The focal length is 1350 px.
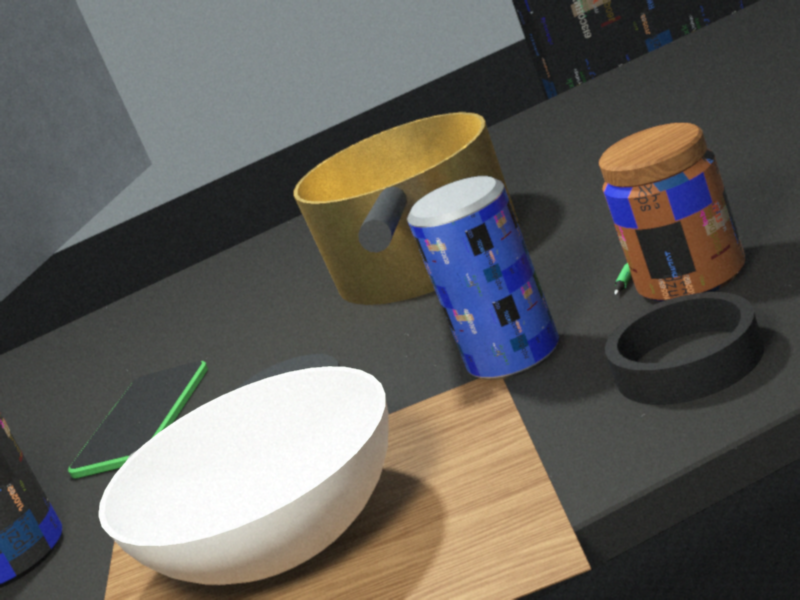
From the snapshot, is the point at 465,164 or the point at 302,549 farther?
the point at 465,164

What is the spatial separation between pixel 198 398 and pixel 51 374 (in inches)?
9.69

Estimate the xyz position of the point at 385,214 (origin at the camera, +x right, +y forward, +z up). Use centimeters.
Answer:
(-1.0, 90.7, 5.8)

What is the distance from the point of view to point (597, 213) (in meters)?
1.10

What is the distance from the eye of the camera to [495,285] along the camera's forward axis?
2.813 ft

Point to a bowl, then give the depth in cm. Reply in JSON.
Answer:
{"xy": [252, 476], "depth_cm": 86.0}

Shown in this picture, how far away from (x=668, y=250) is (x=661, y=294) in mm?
35

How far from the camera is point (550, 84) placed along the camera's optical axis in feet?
8.70

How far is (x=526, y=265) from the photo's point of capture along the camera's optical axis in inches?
34.29

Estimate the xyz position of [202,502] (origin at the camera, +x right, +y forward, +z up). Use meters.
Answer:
(-0.124, 0.846, -0.127)

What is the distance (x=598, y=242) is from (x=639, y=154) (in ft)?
0.57

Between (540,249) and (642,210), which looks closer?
(642,210)

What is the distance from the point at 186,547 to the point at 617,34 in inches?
82.82

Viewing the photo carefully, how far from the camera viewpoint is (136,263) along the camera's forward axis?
4.68 metres

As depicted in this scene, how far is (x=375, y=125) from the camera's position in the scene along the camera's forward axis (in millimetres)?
5184

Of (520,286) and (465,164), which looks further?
(465,164)

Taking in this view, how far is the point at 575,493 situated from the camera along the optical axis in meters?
0.73

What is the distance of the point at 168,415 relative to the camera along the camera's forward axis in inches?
40.40
